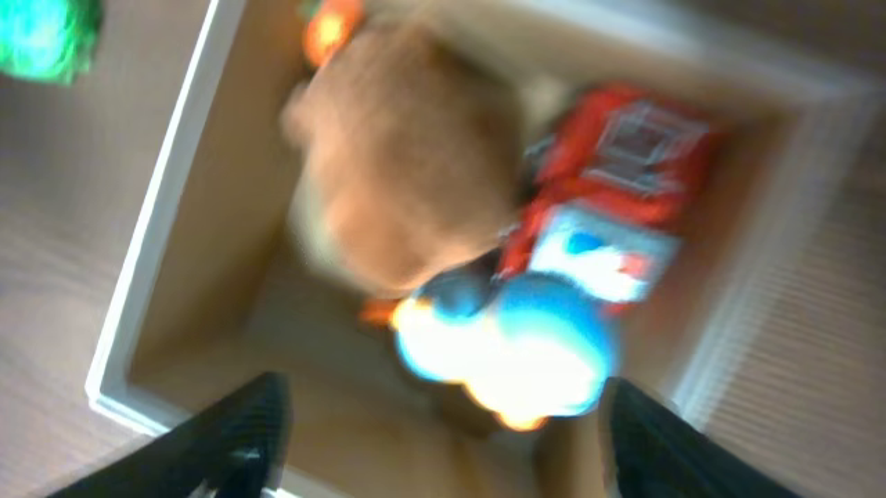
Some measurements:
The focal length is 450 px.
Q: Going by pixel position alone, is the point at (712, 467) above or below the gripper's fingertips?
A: In the camera image, the point at (712, 467) is below the gripper's fingertips.
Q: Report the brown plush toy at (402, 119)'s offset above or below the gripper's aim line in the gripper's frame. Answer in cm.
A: Go 4.5cm up.
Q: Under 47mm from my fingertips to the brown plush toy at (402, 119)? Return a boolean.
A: False
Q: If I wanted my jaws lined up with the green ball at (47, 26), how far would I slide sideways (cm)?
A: Looks like 20.8cm to the left.
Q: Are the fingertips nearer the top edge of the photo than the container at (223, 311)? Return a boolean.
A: False.
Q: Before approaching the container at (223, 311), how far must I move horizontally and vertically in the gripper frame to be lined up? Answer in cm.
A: Shift 10.8cm to the left and 5.0cm down.
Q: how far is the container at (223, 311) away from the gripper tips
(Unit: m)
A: Looks like 0.166m.
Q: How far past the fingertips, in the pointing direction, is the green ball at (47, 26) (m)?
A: 0.189m in the pointing direction.
